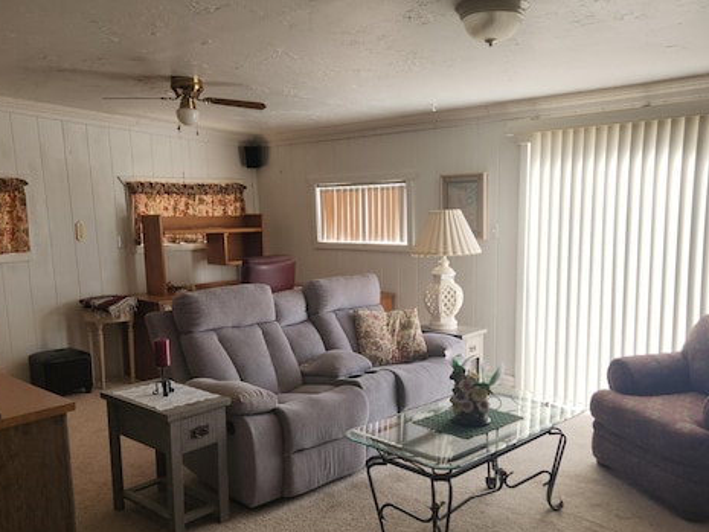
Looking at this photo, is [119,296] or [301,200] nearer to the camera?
[119,296]

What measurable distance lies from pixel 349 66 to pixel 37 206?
3.01m

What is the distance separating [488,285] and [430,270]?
566 mm

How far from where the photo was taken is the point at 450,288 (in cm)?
470

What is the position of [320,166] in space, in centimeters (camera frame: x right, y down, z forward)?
(-33, -98, 636)

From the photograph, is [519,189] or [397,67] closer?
[397,67]

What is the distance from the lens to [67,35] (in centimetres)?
305

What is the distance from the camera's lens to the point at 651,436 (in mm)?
3046

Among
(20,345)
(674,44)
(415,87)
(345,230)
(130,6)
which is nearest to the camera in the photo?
(130,6)

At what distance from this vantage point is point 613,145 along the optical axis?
4.38m

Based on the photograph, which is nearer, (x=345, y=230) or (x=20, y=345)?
(x=20, y=345)

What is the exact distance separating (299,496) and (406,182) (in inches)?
127

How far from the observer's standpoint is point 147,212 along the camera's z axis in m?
5.80

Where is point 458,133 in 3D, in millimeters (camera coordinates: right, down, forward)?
(867, -1101, 5301)

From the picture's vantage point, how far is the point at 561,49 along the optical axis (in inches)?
129

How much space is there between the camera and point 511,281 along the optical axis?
5039mm

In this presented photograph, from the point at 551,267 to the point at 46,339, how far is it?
413 cm

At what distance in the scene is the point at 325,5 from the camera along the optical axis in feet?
8.53

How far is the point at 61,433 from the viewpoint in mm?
2410

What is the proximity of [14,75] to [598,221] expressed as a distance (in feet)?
13.0

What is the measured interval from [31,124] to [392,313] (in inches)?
127

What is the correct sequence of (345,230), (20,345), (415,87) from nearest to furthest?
(415,87) → (20,345) → (345,230)

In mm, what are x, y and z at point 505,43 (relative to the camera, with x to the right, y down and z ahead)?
(748, -1096, 3165)
